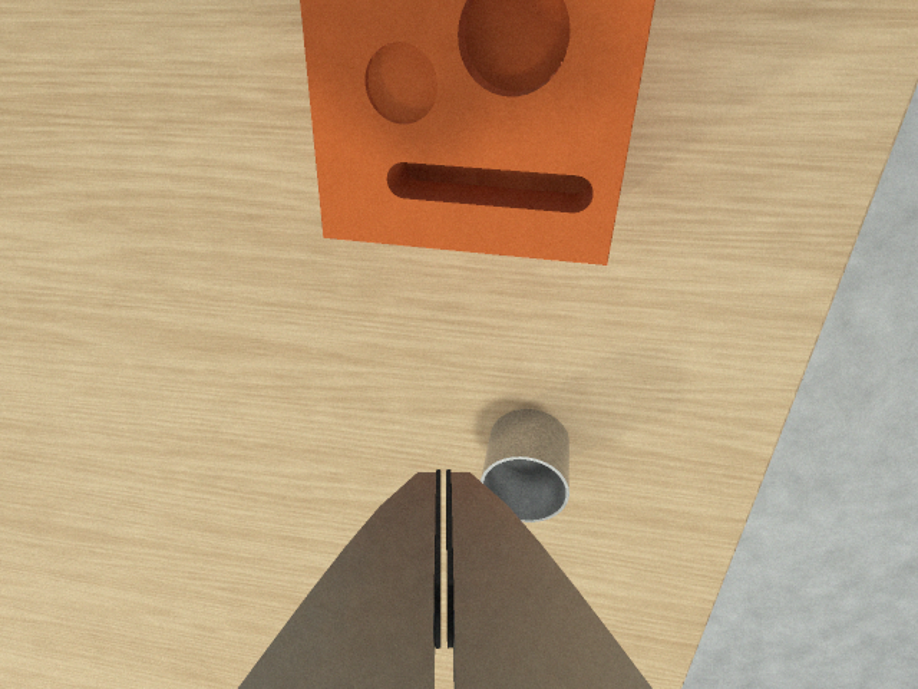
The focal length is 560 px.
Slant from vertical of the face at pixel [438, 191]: 0 deg
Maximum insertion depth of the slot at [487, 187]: 1.1 inches
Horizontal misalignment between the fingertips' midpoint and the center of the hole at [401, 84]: 2.9 inches
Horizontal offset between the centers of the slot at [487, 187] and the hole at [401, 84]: 1.9 inches
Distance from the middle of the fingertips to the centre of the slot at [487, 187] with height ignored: 1.0 inches
